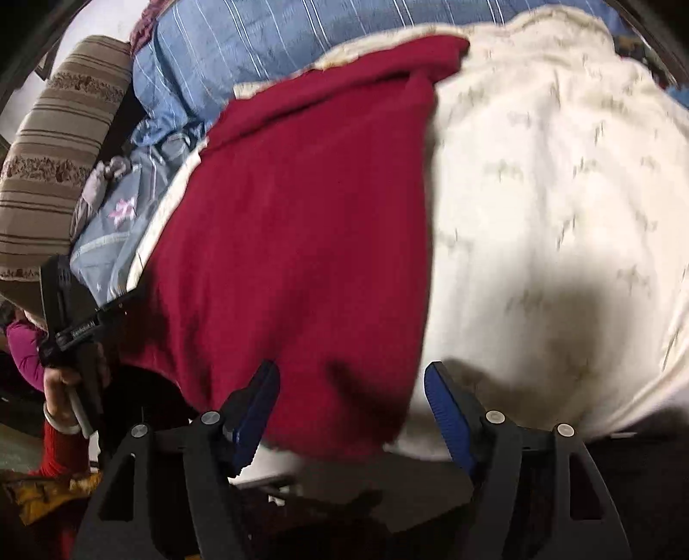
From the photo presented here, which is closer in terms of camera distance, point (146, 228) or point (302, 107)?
point (302, 107)

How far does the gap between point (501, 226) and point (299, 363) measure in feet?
0.436

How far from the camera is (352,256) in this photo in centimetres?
14.5

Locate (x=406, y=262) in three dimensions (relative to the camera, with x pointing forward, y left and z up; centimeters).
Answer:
(13.5, -3.0, 1.7)

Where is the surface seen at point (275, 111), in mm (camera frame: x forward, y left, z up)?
(247, 86, 215)

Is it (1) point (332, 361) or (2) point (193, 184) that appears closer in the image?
(1) point (332, 361)

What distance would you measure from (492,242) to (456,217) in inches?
0.97

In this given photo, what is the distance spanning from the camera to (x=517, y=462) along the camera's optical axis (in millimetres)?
49

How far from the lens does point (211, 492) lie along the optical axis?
0.042 m

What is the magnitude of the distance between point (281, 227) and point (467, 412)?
15.1 centimetres

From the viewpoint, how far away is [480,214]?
12.3cm

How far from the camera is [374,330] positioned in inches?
5.32

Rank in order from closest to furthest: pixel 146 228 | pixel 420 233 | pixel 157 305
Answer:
pixel 420 233 → pixel 157 305 → pixel 146 228

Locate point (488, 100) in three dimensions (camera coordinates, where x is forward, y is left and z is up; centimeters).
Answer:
(13.6, -10.3, 14.4)

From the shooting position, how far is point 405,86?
0.540 feet

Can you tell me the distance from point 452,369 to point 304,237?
4.44 inches

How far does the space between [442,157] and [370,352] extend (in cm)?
12.6

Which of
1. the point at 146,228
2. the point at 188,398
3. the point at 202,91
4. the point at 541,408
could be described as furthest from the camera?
the point at 202,91

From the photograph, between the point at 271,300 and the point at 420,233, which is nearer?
the point at 420,233

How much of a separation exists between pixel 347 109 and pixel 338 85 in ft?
0.174

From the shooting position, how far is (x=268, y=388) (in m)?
0.097

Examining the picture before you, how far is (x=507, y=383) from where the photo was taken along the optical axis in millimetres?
101

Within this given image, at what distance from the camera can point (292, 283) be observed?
0.511ft
